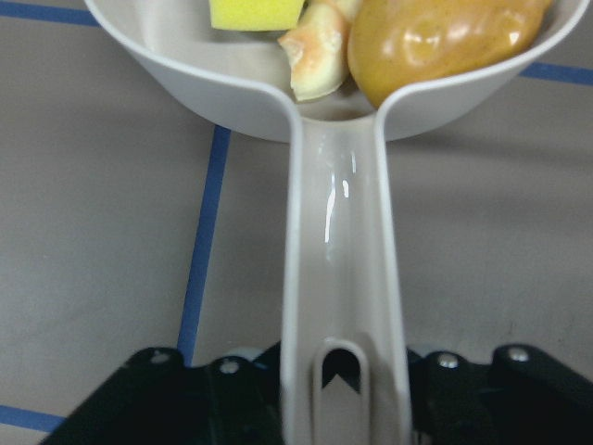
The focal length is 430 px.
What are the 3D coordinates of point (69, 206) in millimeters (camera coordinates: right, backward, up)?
(-133, -245, 9)

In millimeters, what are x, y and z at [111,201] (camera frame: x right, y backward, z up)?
(-109, -245, 11)

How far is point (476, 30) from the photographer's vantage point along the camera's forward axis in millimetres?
166

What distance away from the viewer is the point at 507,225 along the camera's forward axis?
0.777ft

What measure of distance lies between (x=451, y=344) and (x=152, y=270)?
6.57 inches

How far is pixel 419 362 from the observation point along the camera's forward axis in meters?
0.114

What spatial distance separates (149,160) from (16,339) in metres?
0.122

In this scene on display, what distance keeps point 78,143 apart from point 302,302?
19.0cm

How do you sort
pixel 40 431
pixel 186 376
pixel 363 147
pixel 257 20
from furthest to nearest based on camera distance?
pixel 40 431 > pixel 257 20 > pixel 363 147 > pixel 186 376

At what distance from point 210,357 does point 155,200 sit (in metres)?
0.092

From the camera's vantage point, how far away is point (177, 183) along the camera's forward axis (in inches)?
9.63

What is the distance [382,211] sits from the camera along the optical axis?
0.134m

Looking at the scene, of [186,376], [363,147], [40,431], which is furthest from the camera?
[40,431]

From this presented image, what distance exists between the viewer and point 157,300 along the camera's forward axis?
0.779 feet

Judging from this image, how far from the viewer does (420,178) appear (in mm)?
241

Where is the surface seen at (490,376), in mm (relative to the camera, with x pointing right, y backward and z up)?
(47, -109, -39)

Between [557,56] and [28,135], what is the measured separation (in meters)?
0.308

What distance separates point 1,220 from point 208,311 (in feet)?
0.428

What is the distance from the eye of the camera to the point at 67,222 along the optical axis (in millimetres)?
244

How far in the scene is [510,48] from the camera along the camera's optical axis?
0.168 metres

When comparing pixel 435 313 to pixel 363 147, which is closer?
pixel 363 147

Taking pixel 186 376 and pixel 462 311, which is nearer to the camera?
pixel 186 376
